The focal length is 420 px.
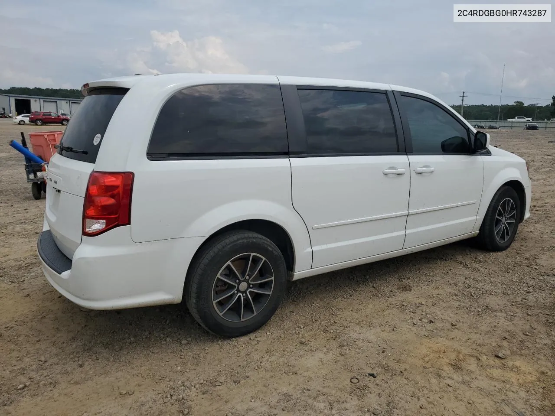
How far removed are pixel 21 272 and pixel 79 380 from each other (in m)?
2.15

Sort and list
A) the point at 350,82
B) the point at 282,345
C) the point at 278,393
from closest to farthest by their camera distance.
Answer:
the point at 278,393 → the point at 282,345 → the point at 350,82

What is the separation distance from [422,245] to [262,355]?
208 centimetres

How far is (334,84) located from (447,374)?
2346mm

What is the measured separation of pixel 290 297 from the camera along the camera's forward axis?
3805mm

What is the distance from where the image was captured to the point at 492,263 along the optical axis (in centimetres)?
458

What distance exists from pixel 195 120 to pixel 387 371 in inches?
81.9

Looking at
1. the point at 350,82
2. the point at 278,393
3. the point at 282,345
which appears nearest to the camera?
the point at 278,393

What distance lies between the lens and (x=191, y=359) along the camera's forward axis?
2.83 meters

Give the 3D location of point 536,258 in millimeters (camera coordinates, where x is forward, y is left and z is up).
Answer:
(4703, -2915, -568)

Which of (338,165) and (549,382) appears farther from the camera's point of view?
(338,165)

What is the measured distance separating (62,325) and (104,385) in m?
0.93

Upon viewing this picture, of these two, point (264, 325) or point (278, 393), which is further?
point (264, 325)

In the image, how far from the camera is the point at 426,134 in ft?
13.4

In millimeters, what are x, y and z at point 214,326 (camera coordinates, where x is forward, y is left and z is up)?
(2945, 445, -839)

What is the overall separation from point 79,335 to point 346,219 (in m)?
2.24

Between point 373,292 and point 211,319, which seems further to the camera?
point 373,292

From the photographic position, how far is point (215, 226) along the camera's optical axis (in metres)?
2.80

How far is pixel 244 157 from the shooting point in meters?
2.97

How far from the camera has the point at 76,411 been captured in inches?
92.3

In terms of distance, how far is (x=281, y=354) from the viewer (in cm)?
289

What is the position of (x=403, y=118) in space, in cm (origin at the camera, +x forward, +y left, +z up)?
(390, -117, 83)

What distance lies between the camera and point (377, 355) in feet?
9.40
